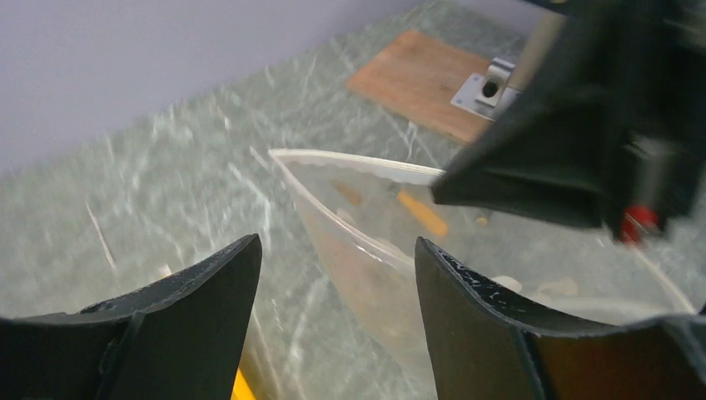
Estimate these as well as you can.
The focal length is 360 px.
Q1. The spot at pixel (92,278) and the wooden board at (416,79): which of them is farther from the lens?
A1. The wooden board at (416,79)

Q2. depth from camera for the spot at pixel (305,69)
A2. 65.2 centimeters

